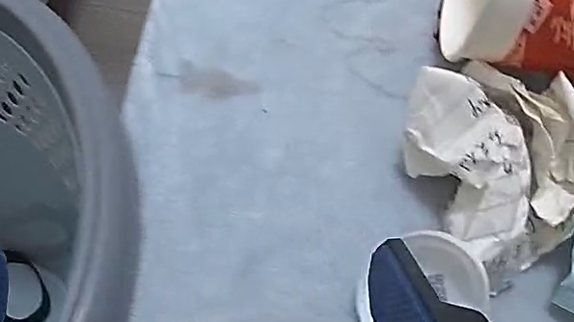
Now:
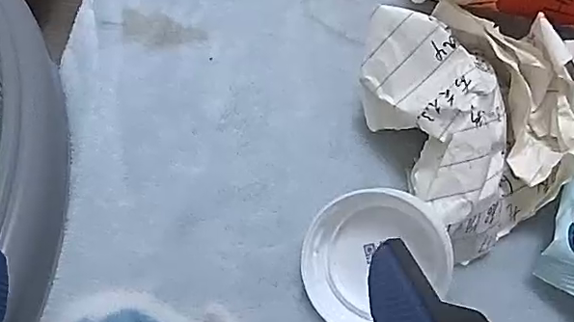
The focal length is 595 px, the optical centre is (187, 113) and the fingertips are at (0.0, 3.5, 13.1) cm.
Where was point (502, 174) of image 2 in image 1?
[526, 215]
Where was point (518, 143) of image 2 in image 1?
[540, 187]
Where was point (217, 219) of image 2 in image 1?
[278, 259]
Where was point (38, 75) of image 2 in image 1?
[110, 126]
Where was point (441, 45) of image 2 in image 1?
[477, 103]
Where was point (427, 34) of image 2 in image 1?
[465, 93]
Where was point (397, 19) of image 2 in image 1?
[440, 81]
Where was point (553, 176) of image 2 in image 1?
[570, 217]
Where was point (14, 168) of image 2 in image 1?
[95, 212]
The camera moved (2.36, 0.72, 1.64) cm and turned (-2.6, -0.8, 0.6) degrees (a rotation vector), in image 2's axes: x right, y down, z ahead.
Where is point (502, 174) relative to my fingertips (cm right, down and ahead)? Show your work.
In image 1: (526, 215)
Lens distortion: too large to triangulate
Estimated depth: about 15.1 cm
Right of the camera: about 8.9 cm
Down from the camera: about 1.7 cm
From the fingertips = (right, down, depth) - fingertips = (8.9, 1.7, 15.1) - (0.0, 3.5, 13.1) = (8.9, -1.8, 2.0) cm
Would closing now pinch that exact spot? no
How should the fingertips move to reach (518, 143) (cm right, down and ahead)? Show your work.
In image 1: (540, 187)
Lens distortion: too large to triangulate
Estimated depth: about 15.2 cm
Right of the camera: about 9.5 cm
Down from the camera: about 0.9 cm
From the fingertips = (right, down, depth) - fingertips = (9.5, 0.9, 15.2) - (0.0, 3.5, 13.1) = (9.5, -2.6, 2.1) cm
Would closing now pinch that exact spot? no
